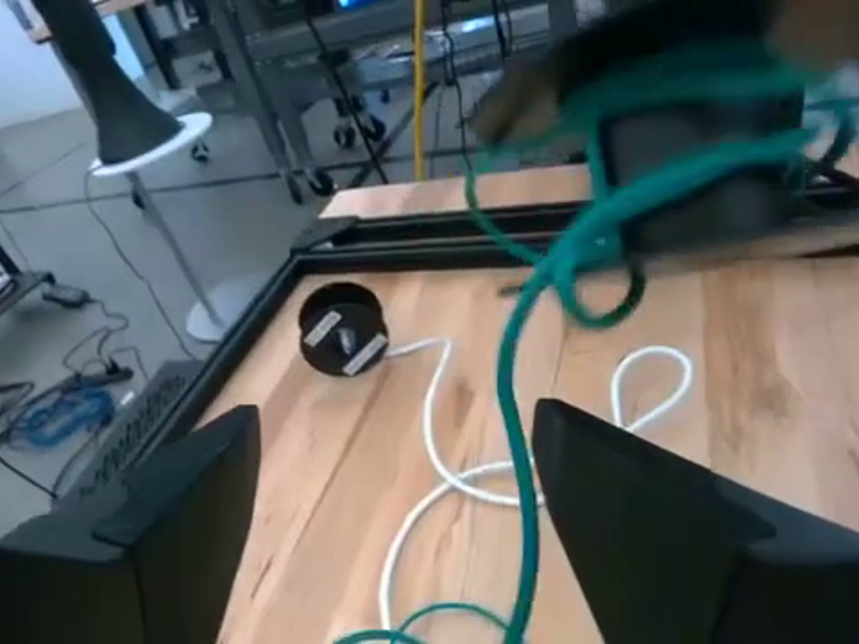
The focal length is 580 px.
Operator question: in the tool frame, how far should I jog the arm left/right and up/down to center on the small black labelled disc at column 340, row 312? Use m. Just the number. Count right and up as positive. [-0.019, -0.080]
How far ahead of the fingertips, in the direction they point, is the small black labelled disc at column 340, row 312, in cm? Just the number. 31.0
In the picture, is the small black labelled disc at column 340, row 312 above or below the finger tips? above
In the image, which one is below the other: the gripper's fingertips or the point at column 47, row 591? the point at column 47, row 591
